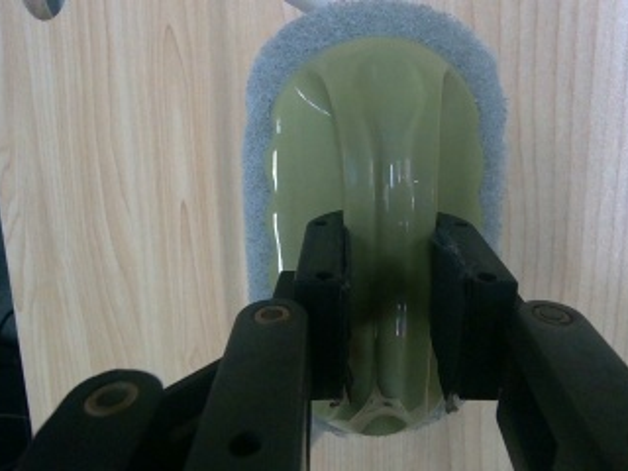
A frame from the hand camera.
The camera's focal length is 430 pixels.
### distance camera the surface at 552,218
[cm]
16.7

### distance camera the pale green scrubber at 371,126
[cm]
9.6

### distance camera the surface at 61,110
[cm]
29.5

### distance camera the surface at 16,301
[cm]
36.0

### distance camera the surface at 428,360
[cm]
9.9

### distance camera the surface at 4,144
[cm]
33.1

